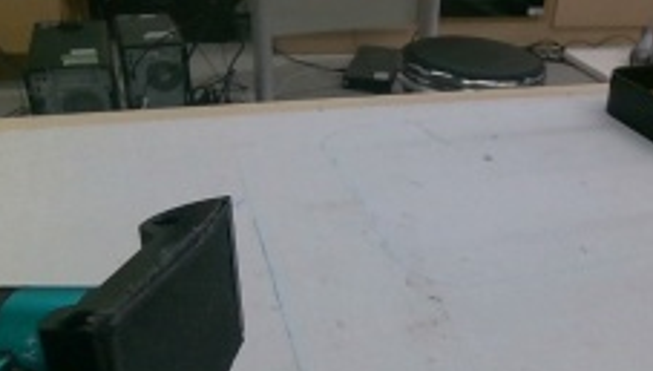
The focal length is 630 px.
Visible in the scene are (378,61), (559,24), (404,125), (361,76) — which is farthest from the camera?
(559,24)

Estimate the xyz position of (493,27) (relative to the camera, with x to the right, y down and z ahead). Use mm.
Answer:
(771, -731, 2822)

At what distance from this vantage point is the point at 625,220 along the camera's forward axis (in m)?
0.313

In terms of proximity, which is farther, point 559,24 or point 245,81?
point 559,24

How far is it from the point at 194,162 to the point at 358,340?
0.176m

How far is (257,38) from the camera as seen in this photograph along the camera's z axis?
1858 millimetres

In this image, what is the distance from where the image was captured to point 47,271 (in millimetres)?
283

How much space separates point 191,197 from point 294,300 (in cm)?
10.3

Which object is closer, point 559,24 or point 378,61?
point 378,61

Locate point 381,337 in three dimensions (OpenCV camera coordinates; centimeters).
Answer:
(2.2, 5.9, 24.0)

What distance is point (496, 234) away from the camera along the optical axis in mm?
303

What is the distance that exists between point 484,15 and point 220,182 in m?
2.693

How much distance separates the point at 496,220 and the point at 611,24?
2.954 meters

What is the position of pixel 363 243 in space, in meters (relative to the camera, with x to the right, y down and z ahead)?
(0.019, 0.027, 0.298)

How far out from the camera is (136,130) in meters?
0.411

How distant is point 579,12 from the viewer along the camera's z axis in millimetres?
2813

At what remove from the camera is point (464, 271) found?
277mm

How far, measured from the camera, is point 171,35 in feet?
5.529

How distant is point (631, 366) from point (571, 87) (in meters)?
0.342

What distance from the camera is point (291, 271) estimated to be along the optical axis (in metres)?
0.279

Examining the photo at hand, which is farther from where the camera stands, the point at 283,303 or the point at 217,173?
the point at 217,173

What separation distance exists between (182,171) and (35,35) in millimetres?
1408

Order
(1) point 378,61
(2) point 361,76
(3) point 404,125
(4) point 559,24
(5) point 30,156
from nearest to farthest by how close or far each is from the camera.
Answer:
1. (5) point 30,156
2. (3) point 404,125
3. (2) point 361,76
4. (1) point 378,61
5. (4) point 559,24
